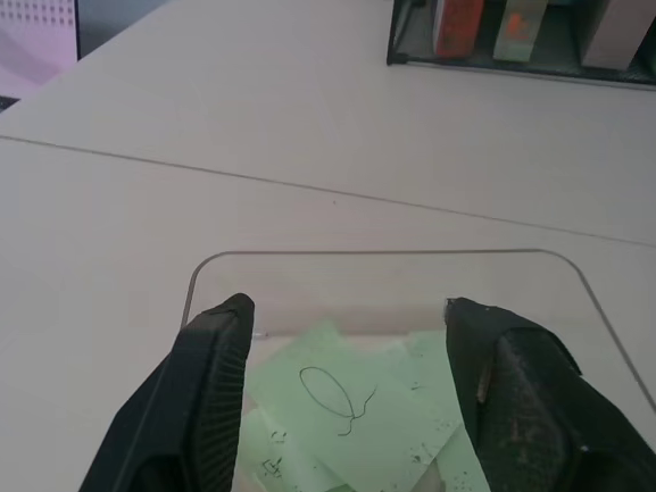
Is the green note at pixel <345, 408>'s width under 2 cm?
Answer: no
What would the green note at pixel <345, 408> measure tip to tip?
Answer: 7.6 cm
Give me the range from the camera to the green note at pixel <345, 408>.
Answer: 18.5 cm
